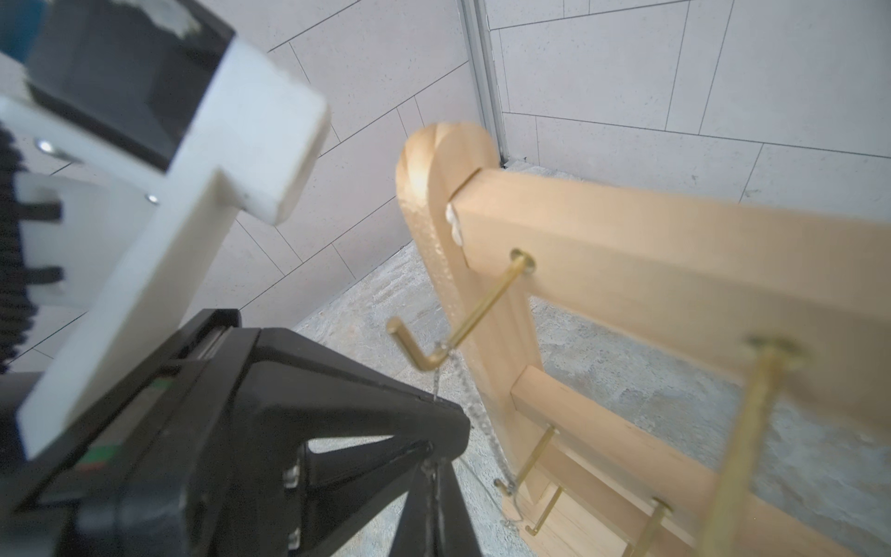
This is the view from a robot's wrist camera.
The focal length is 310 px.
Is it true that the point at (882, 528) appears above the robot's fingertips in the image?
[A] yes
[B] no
B

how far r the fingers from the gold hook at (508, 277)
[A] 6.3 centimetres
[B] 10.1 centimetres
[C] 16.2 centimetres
A

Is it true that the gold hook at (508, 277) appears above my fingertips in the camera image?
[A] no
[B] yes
B

